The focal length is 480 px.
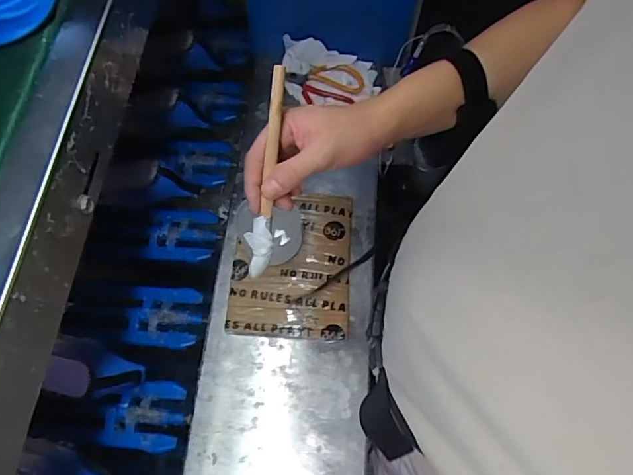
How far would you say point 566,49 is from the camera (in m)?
0.292

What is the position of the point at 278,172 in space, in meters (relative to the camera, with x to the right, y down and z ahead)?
(-0.032, -0.054, 0.399)

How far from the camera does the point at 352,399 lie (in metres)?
0.667

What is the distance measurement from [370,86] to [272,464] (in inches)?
26.15

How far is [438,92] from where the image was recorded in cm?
41.9

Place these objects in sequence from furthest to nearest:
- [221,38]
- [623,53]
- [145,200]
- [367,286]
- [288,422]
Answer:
[221,38] → [145,200] → [367,286] → [288,422] → [623,53]

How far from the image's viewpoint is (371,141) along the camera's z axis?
16.06 inches

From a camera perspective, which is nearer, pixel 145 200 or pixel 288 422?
pixel 288 422

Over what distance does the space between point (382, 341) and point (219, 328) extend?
0.330m

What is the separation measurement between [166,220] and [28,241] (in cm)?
49.7

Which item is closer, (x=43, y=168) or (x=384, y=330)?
(x=43, y=168)

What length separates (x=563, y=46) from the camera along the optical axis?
294mm

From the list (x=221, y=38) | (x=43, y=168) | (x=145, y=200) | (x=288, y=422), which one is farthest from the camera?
(x=221, y=38)

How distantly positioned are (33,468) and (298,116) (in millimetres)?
544

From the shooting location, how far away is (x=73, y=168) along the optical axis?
0.393 meters

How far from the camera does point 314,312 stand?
27.71 inches

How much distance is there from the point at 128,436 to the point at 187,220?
349 millimetres

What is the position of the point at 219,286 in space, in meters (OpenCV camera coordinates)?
(-0.149, 0.076, 0.735)

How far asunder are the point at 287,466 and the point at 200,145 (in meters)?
0.579

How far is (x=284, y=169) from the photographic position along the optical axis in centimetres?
39.8

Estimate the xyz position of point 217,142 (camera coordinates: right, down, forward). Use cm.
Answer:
(-19.2, -18.5, 93.3)

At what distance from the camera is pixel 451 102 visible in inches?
16.76

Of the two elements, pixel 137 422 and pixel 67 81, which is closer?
pixel 67 81
